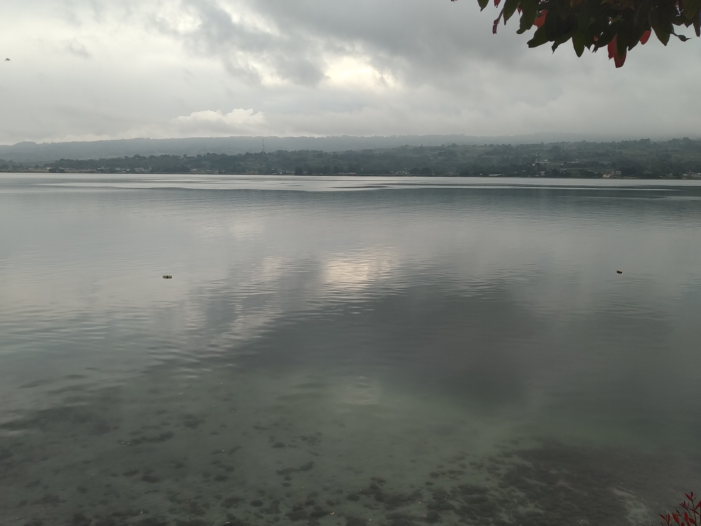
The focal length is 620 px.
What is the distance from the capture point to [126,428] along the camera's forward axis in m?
9.41

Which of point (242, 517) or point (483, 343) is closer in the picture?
point (242, 517)

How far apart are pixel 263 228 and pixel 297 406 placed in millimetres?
32419

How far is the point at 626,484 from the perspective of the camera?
26.3 feet

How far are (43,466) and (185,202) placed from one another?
64598mm

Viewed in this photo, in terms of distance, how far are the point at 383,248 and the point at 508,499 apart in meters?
24.7

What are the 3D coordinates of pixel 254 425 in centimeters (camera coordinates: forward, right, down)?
(969, -150, 255)

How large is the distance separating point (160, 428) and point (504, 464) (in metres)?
5.14

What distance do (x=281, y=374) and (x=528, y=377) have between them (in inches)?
196

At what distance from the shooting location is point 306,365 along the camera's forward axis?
12887mm

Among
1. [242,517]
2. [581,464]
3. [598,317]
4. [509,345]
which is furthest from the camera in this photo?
[598,317]

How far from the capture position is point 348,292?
826 inches

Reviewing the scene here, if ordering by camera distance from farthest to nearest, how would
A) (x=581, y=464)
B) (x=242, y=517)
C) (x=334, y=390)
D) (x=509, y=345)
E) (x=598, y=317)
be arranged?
1. (x=598, y=317)
2. (x=509, y=345)
3. (x=334, y=390)
4. (x=581, y=464)
5. (x=242, y=517)

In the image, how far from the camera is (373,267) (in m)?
26.1

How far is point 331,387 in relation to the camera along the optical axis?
38.1 ft

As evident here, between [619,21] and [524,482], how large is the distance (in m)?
5.76

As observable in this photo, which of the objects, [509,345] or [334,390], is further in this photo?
[509,345]

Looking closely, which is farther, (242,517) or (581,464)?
(581,464)

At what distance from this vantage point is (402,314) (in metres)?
17.7

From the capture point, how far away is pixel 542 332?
1624 cm

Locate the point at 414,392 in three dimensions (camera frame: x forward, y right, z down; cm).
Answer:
(1141, 117, 240)

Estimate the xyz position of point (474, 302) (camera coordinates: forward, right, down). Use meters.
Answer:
(19.80, 3.95, 1.26)

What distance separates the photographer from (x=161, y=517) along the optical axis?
7.02 metres
